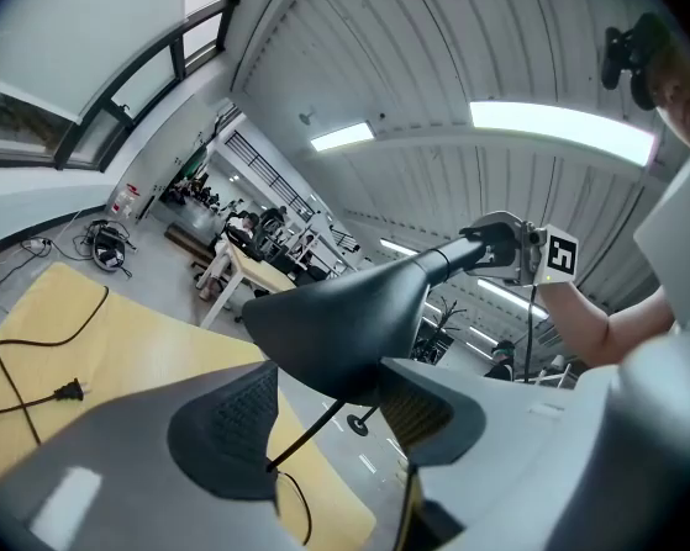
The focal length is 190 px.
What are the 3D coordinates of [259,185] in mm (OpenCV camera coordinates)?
(-2346, -2537, 4559)

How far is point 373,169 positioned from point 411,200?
78.1cm

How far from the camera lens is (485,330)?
468.1 cm

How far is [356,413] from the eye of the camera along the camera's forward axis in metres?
2.273

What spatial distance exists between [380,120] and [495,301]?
4.060 metres

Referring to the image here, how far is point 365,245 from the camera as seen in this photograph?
4.859 metres

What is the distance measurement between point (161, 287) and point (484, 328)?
6.930m

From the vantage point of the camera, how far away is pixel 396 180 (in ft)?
8.605

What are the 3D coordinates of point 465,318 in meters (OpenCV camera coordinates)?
(3.557, 1.269, 4.998)

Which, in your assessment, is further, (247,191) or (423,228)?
(247,191)

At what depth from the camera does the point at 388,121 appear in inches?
68.70

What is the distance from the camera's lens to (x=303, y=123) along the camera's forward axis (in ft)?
8.385

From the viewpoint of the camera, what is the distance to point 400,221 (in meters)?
3.602

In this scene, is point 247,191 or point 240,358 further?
point 247,191

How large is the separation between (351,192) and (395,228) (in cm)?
122.6

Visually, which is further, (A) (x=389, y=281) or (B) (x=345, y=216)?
(B) (x=345, y=216)

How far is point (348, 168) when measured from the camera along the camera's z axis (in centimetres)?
307.8

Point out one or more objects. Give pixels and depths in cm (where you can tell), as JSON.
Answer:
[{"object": "loose power plug", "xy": [70, 390]}, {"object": "thin stem", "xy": [309, 433], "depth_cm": 20.9}]
